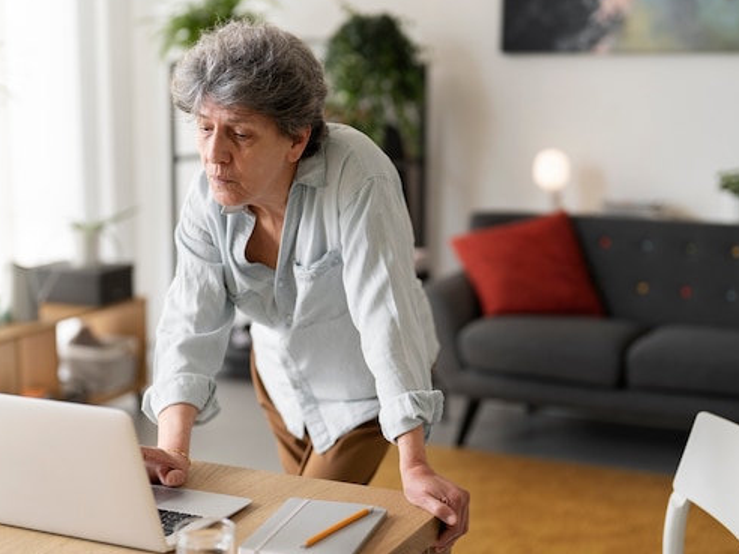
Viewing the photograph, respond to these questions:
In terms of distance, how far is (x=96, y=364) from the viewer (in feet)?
14.5

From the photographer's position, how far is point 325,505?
163cm

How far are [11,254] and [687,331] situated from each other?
105 inches

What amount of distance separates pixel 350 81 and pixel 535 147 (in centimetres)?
86

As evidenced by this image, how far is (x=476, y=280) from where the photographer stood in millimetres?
4373

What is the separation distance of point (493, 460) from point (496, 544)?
2.49 feet

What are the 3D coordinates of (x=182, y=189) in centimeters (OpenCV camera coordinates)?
(-89, -42, 560)

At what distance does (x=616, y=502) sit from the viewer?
364 cm

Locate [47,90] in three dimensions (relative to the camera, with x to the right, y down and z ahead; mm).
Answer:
(-1344, -777, 4905)

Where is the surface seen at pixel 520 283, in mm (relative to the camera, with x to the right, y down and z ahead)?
(559, 22, 4324)

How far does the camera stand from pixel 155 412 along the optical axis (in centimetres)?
198

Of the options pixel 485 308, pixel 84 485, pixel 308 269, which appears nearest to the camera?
pixel 84 485

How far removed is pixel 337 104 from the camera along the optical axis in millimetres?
4855

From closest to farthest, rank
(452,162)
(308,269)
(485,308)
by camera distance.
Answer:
(308,269) < (485,308) < (452,162)

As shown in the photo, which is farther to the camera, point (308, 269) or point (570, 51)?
point (570, 51)

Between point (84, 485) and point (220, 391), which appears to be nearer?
point (84, 485)

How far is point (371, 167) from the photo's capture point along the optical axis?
6.29 ft

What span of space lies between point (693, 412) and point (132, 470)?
8.86 feet

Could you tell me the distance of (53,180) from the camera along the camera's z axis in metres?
4.96

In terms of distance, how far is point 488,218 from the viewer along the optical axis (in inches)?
184

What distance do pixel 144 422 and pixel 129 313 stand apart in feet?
1.52

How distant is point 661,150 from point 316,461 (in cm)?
306

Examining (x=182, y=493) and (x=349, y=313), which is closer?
(x=182, y=493)
